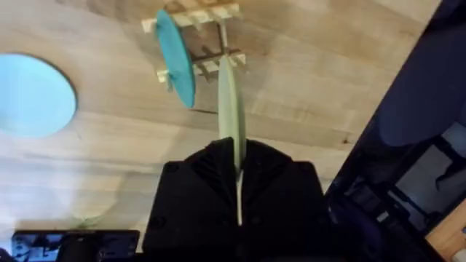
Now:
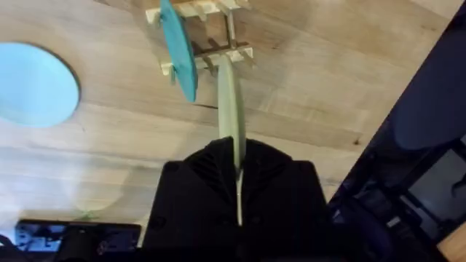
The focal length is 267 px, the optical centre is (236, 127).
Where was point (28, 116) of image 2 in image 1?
[25, 127]
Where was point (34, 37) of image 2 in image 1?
[32, 49]
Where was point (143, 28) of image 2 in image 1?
[139, 38]
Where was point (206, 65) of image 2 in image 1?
[201, 72]
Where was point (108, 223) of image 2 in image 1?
[105, 229]
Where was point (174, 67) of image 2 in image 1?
[170, 74]
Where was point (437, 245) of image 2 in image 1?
[425, 237]
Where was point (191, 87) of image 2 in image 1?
[189, 93]
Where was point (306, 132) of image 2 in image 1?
[297, 133]
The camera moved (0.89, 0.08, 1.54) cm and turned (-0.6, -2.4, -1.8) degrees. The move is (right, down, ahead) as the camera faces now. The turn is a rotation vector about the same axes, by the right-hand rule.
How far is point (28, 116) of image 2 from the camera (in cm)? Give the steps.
Same point in image 1: (25, 127)
Lens distortion: small
Without the rotation = (25, 127) rotated by (0.6, 2.4, 1.8) degrees = (43, 118)
Disparity in x = 43 - 28 = 15 px
Pixels from centre = 43 - 236 = -193 px
Depth = (focal length × move right - pixels from centre × move ahead) / disparity = (267 × 0.89 - (-193) × 1.54) / 15 = (237.63 - (-297.22)) / 15 = 534.85 / 15 = 35.7 cm
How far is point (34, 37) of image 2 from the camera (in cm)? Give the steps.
Same point in image 1: (32, 49)
Lens distortion: small
Without the rotation = (32, 49) rotated by (0.6, 2.4, 1.8) degrees = (51, 42)
Disparity in x = 51 - 34 = 17 px
Pixels from centre = 51 - 236 = -185 px
Depth = (focal length × move right - pixels from centre × move ahead) / disparity = (267 × 0.89 - (-185) × 1.54) / 17 = (237.63 - (-284.9)) / 17 = 522.53 / 17 = 30.7 cm
